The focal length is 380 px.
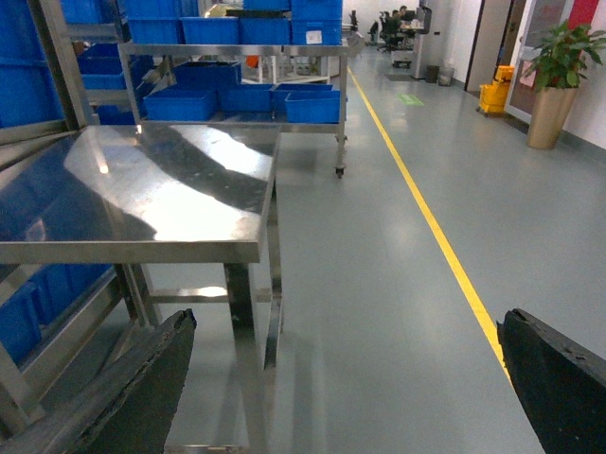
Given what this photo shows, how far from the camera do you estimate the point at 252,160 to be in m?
0.83

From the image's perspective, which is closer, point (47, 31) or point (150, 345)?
point (150, 345)

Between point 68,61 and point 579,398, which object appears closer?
point 579,398

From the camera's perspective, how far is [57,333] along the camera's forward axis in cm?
104.3

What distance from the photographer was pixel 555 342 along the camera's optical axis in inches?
3.28

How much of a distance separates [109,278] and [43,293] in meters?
0.28

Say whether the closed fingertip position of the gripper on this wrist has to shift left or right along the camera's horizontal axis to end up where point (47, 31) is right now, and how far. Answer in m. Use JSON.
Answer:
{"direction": "left", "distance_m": 0.641}

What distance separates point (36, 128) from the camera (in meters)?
0.94

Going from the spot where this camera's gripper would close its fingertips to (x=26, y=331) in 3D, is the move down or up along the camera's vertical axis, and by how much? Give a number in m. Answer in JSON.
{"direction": "down", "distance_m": 0.223}

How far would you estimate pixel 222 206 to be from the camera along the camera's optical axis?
24.99 inches

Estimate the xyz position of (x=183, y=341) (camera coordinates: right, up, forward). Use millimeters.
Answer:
(-30, -26, 91)

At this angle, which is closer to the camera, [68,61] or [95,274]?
[68,61]

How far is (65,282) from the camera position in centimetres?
114.2

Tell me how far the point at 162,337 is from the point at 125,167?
2.672ft

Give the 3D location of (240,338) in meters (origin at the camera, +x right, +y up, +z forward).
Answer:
(-0.117, -0.177, 0.643)

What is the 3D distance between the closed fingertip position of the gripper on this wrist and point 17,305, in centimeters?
110.3

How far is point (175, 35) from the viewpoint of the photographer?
2.44 metres

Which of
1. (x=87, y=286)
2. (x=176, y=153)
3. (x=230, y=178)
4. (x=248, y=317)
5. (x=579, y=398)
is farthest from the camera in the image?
(x=87, y=286)

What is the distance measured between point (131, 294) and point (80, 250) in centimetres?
88.1

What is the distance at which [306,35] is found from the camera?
8.152 feet

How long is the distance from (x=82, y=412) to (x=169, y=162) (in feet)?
2.73

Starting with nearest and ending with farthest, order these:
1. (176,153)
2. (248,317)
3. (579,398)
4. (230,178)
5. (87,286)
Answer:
(579,398) < (248,317) < (230,178) < (176,153) < (87,286)

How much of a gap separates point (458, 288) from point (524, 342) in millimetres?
1727

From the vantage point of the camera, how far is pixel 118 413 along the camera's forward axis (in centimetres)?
6.6

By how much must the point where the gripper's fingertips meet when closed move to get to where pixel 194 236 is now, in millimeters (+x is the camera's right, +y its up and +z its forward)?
(-175, 18, 447)

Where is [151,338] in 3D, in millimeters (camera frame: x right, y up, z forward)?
(-36, -24, 85)
